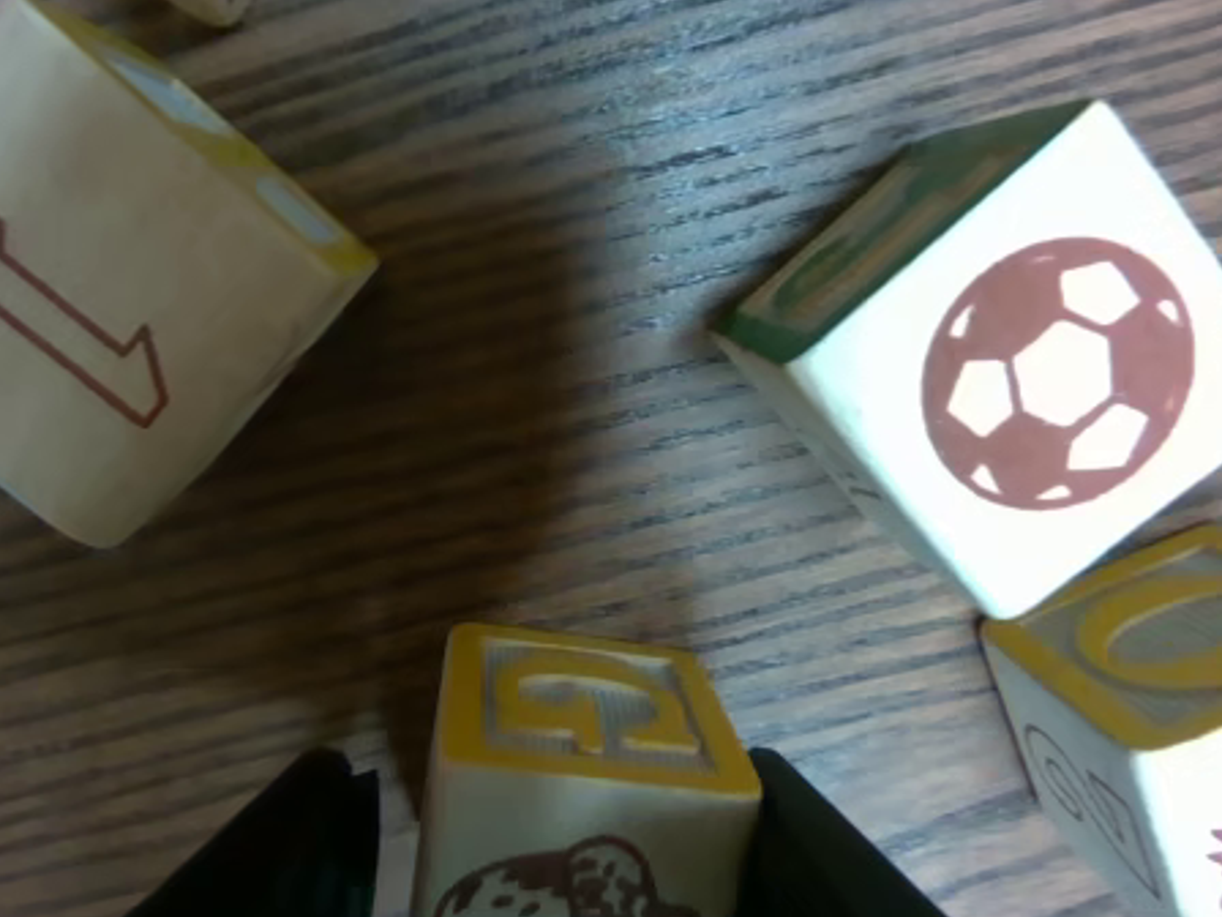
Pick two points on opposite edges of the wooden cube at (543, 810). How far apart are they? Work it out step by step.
Physical span ~ 2.9 cm
Opposite edges: (425, 796), (747, 835)
Span in pixels = sqrt((747 - 425)**2 + (835 - 796)**2) = 324 px
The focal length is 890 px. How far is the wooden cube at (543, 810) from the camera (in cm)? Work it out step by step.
Distance = focal length * physical span / span in pixels = 890 * 2.9 / 324 = 8.0 cm
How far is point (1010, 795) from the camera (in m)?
0.115
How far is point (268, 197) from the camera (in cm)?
7.3
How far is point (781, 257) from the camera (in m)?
0.096
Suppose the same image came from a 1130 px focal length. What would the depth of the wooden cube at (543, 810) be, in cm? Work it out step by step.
Distance = focal length * physical span / span in pixels = 1130 * 2.9 / 324 = 10.1 cm
